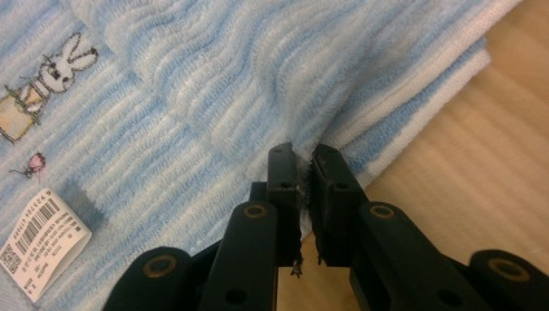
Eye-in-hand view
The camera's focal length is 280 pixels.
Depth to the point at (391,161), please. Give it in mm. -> 99 mm
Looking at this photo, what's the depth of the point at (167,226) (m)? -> 0.115 m
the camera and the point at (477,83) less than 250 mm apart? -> yep
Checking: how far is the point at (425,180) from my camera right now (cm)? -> 11.6 cm
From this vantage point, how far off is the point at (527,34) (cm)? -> 12.0 cm
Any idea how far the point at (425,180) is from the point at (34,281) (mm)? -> 165 mm
